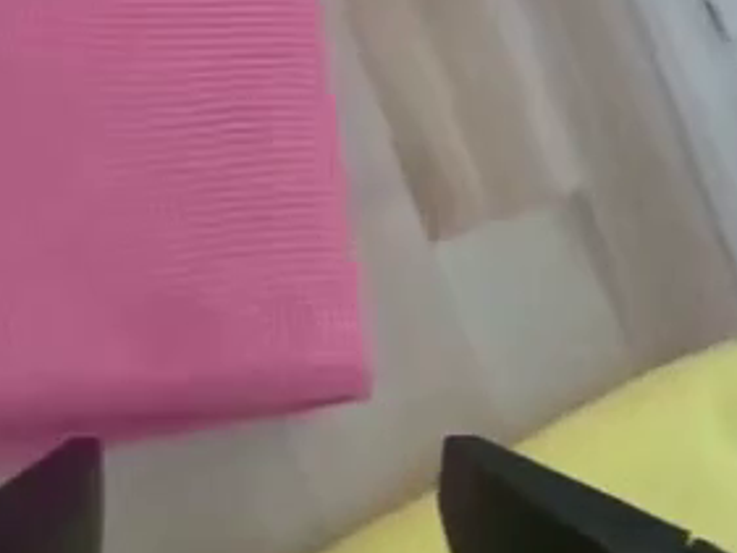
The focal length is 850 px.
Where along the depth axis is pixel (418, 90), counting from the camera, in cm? The depth is 18.2 centimetres.
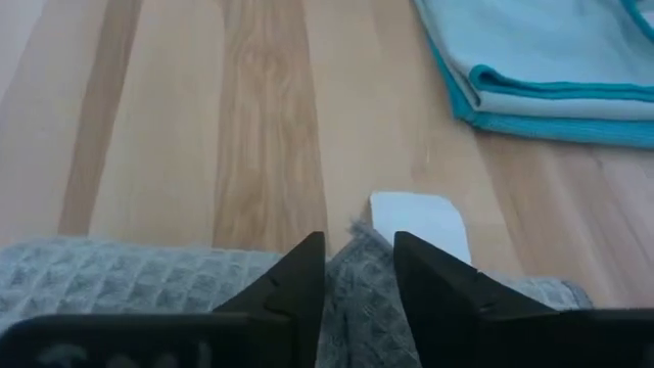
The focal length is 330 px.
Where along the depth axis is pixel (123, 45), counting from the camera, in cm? The depth is 16.4 centimetres.
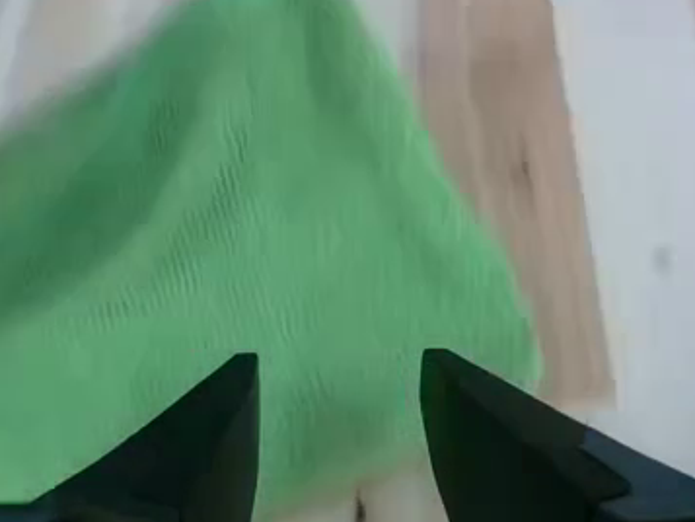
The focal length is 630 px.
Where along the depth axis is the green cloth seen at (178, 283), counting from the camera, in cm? The depth is 16.6 centimetres.
